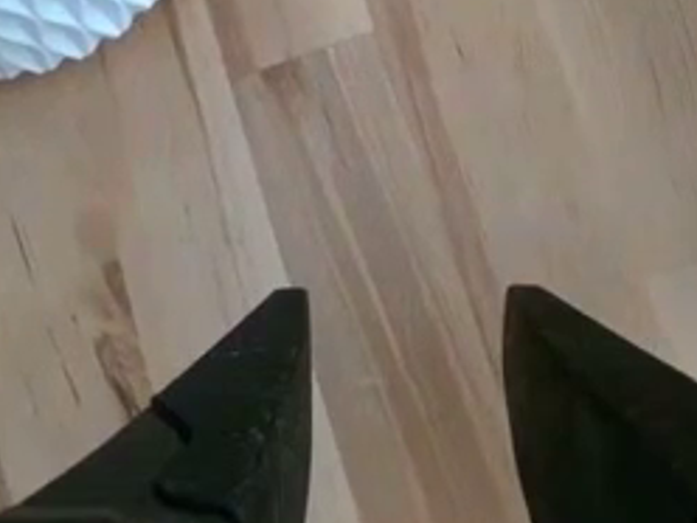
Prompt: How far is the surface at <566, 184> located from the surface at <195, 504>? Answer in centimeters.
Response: 19.8 cm

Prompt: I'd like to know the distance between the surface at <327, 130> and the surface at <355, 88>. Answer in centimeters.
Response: 1.4 cm

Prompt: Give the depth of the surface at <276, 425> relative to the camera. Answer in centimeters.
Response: 7.3 cm

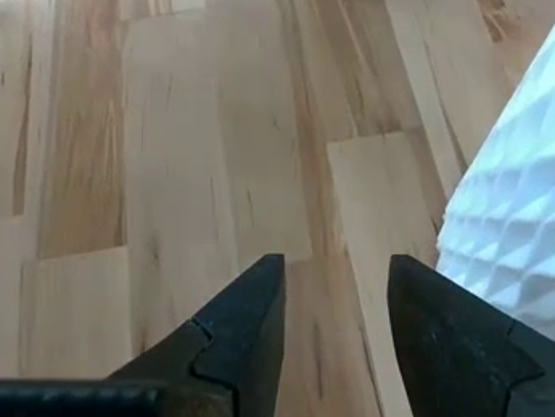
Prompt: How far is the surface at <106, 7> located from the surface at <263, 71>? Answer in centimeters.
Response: 9.3 cm

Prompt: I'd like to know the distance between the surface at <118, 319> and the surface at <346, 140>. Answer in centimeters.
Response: 11.9 cm

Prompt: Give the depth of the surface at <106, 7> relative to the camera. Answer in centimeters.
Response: 26.7 cm

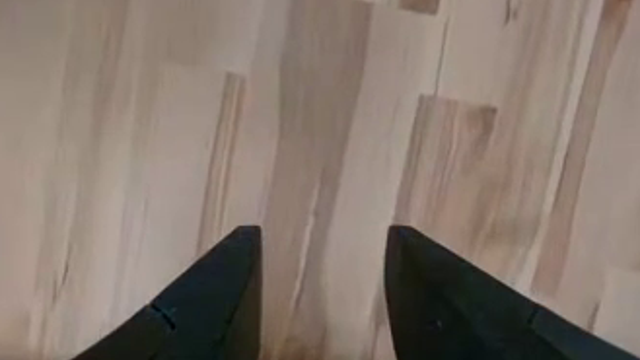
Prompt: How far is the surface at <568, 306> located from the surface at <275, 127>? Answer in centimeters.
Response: 19.8 cm

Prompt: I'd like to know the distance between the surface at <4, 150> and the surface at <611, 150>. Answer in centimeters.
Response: 31.9 cm

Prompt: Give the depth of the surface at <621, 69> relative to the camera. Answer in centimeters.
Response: 34.7 cm

